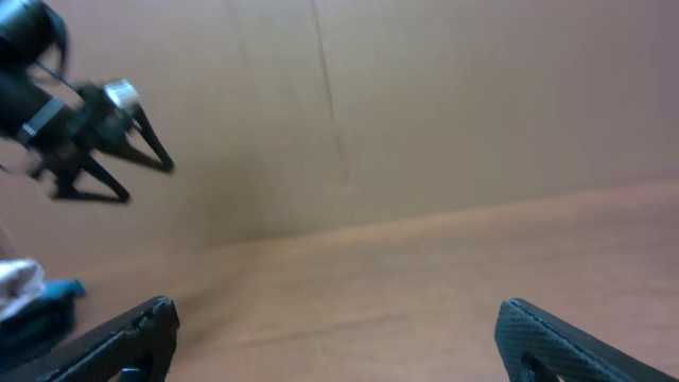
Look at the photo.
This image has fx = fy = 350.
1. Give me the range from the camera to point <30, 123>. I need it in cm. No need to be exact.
32
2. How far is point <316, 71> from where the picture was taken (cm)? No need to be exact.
58
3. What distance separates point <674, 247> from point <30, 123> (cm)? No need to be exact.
70
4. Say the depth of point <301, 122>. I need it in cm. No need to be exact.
62
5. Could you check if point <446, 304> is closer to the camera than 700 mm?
yep
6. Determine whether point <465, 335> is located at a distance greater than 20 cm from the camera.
yep
